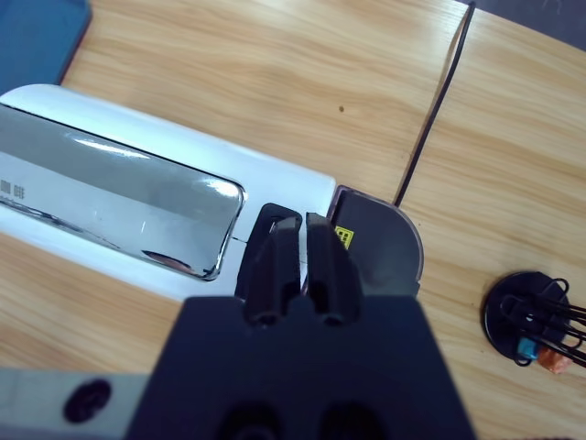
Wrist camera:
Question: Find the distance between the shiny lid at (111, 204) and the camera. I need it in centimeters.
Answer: 13.2 cm

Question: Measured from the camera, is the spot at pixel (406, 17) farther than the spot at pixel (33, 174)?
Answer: yep

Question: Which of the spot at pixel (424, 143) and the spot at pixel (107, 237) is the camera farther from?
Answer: the spot at pixel (424, 143)

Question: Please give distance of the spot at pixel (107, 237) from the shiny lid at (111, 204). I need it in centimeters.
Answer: 1.6 cm

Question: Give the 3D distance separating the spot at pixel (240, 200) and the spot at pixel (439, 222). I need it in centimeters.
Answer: 29.4 cm

